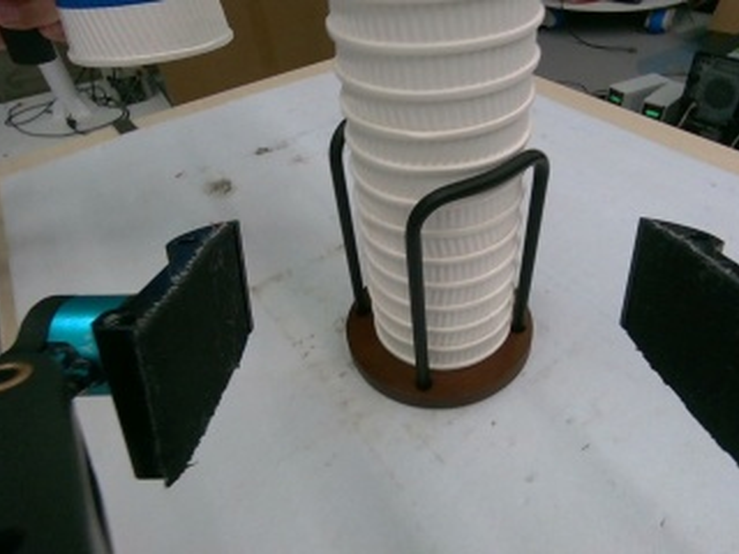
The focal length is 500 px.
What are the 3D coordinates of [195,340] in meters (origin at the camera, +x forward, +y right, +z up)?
(0.084, -0.028, -0.010)

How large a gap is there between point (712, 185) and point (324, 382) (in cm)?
33.4

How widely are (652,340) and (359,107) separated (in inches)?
5.07

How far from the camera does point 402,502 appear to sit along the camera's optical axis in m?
0.226

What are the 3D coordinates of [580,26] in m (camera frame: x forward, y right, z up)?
(2.627, 1.139, 1.351)

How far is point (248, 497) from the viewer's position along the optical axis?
0.776ft

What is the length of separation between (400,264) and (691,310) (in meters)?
0.142

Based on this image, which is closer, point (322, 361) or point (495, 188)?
point (495, 188)

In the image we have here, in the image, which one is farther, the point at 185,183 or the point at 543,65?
the point at 543,65

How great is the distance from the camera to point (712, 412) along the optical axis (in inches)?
3.23

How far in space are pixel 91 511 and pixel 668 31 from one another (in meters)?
3.120

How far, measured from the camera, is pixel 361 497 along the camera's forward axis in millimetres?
230

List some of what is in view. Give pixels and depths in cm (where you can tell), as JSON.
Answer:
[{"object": "black wire holder", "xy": [419, 292]}, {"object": "held cup", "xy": [144, 28], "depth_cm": 22.8}]

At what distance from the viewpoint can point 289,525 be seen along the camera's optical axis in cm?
22.5

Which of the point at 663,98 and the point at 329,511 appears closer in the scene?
the point at 329,511

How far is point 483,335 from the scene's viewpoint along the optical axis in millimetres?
251

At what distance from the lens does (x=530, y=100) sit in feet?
0.607

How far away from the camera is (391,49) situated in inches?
6.20
